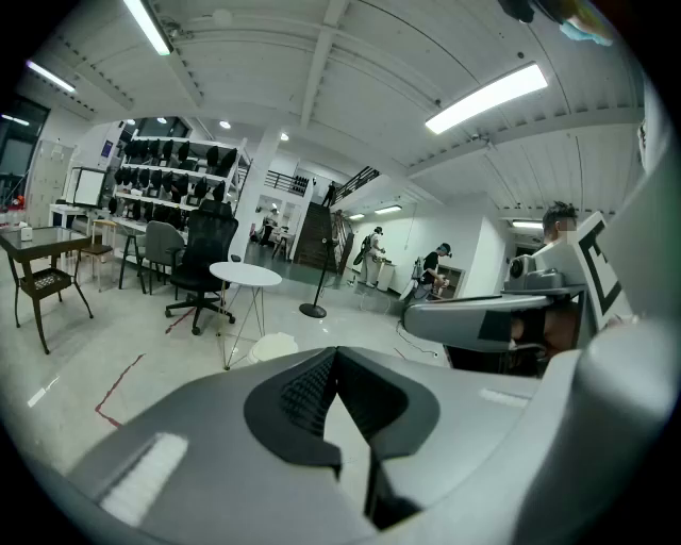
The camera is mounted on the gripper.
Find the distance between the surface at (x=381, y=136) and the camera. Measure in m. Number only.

2.10

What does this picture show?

A wide-angle view past a gripper shows a bright indoor workspace with chairs, tables, shelves of dark items, a staircase and several people.

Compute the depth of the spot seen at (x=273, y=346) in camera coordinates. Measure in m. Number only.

0.76

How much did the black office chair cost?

I can't tell the chair's price from the photo.

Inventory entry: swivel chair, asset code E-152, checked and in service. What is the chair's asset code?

The chair's asset code is E-152.

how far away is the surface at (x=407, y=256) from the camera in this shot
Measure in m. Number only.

4.15

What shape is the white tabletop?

The white tabletop is round.

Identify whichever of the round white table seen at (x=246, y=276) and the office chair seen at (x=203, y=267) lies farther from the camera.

office chair

